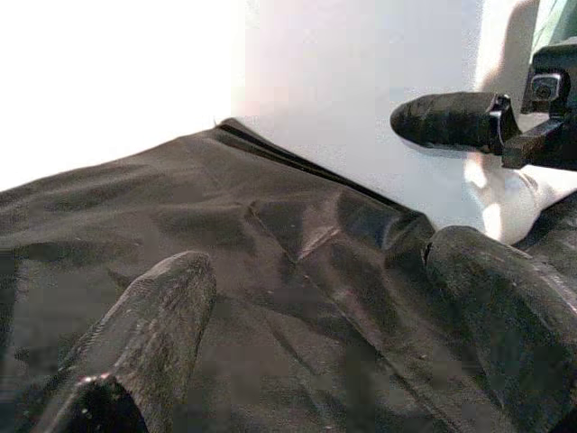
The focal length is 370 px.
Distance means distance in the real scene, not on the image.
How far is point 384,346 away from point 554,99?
0.456 ft

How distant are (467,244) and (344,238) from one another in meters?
0.178

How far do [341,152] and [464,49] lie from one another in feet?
0.454

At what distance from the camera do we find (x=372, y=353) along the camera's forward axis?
184 mm

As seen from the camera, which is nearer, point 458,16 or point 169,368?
point 169,368

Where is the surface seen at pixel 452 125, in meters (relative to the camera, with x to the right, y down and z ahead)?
(0.081, -0.047, 0.185)

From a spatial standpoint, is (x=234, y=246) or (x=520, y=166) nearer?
(x=520, y=166)

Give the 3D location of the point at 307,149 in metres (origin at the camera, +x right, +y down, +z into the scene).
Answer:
(0.015, -0.068, 0.366)

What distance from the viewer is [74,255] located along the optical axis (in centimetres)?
29.1

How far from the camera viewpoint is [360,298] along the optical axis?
21.6 cm

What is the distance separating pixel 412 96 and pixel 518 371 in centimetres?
19.5

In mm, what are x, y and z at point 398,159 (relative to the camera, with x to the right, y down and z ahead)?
(75, -41, 258)

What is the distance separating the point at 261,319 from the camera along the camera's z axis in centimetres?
21.3

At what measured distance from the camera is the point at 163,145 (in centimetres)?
49.2

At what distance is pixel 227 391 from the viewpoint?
17.6 cm

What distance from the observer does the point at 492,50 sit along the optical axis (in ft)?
0.610

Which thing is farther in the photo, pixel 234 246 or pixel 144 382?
pixel 234 246

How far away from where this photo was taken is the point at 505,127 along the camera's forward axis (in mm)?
169

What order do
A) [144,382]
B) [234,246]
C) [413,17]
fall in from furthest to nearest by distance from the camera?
1. [234,246]
2. [413,17]
3. [144,382]

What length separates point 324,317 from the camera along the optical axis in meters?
0.207

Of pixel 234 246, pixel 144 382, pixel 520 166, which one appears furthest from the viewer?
pixel 234 246

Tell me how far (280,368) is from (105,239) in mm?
206

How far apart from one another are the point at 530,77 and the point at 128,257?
0.932 feet
